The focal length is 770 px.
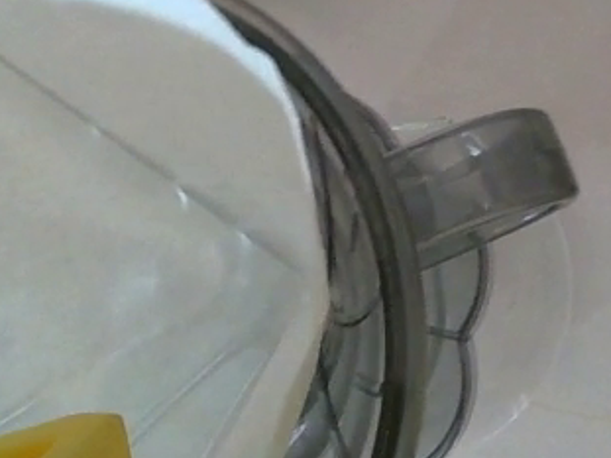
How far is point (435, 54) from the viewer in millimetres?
281

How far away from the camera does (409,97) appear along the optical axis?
284 mm

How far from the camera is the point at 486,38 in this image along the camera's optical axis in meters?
0.273

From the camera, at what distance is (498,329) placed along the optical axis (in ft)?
0.883

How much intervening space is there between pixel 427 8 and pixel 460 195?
20.2 cm

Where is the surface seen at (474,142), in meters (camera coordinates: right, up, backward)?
(0.022, 0.011, -0.099)

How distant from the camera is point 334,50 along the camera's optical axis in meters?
0.297

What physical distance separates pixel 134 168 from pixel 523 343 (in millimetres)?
183

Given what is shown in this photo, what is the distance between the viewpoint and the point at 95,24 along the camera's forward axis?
0.352 feet

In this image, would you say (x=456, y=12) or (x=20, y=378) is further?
(x=456, y=12)

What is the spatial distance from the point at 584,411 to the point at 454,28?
0.142 m

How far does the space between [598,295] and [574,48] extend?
0.086 meters

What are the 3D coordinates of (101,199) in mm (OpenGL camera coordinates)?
(-32, 5, -126)

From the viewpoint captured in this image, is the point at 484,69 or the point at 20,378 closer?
the point at 20,378

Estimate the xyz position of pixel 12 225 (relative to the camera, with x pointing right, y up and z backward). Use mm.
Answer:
(-48, 1, -131)

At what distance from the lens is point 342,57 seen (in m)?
0.296

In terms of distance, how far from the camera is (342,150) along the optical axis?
0.322ft

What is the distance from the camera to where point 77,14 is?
0.107 meters

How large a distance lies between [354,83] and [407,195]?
201 millimetres
